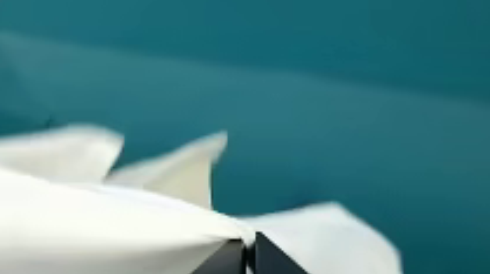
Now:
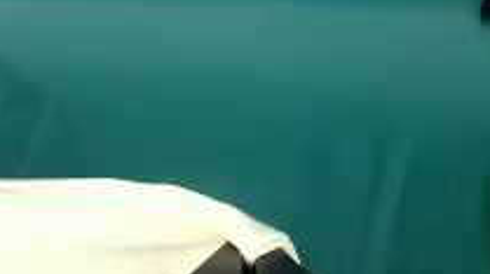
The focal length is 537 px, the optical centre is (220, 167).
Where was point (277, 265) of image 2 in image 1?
on the gripper
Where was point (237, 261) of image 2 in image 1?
on the gripper
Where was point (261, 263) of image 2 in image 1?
on the gripper
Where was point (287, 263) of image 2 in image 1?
on the gripper
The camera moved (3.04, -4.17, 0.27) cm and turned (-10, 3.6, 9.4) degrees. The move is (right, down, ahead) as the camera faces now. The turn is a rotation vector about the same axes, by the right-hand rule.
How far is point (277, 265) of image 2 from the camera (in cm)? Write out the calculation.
In image 1: it moves with the camera, so can't triangulate
Estimated depth ≈ 13.7 cm
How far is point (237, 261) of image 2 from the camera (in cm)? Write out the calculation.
In image 1: it moves with the camera, so can't triangulate
Estimated depth ≈ 14.2 cm
